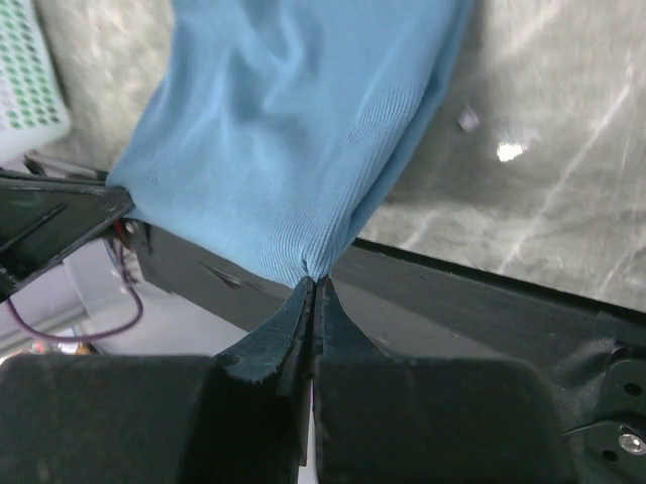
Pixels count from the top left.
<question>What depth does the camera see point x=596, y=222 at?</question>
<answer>About 15.9cm.</answer>
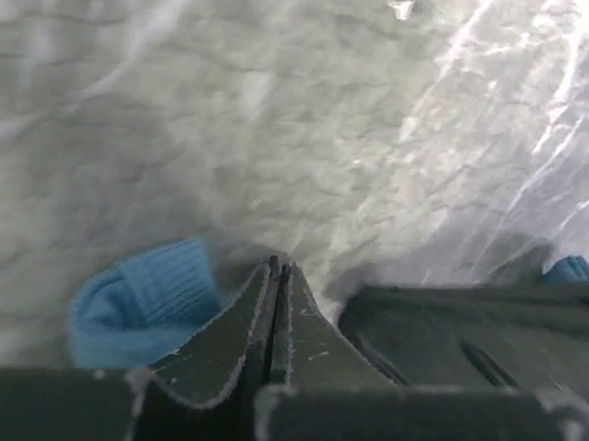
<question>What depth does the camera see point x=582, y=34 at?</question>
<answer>About 19.6cm.</answer>
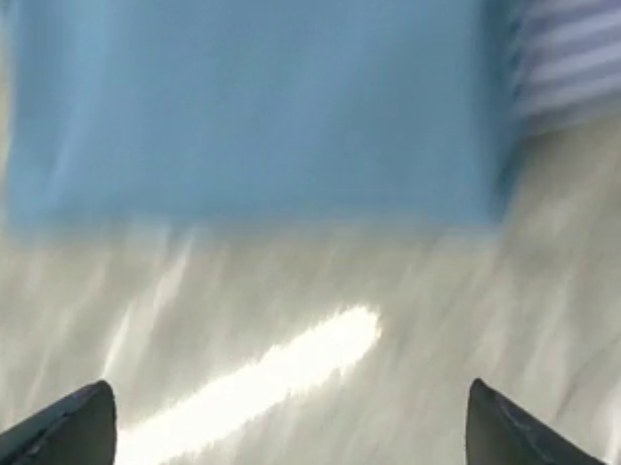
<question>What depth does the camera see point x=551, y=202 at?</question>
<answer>About 27.1cm.</answer>
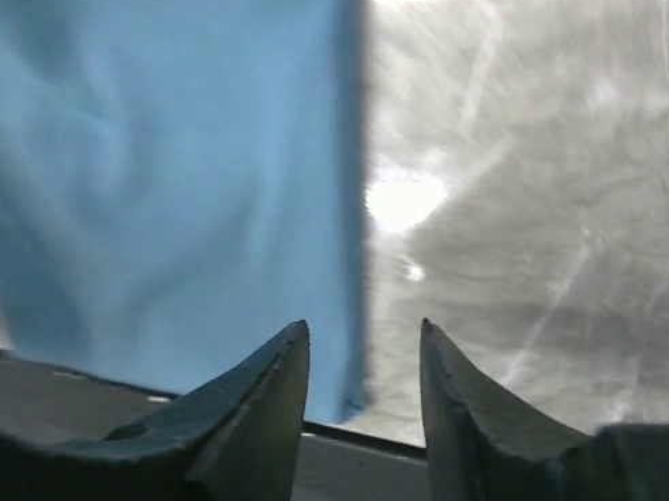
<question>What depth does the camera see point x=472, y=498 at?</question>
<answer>About 5.8cm.</answer>
